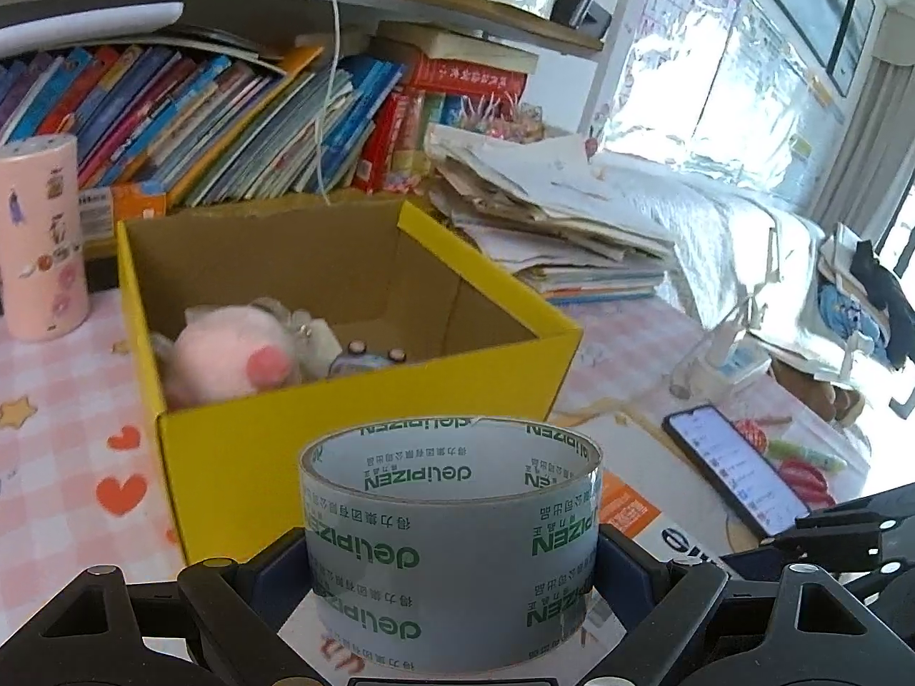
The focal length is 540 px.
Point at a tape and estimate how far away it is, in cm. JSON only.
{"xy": [449, 542], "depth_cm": 9.8}
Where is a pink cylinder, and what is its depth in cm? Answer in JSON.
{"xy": [36, 234], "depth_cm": 30.7}
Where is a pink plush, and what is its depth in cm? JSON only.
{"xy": [233, 358], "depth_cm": 25.4}
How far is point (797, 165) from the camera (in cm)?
219.2
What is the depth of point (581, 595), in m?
0.118
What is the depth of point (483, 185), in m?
0.561
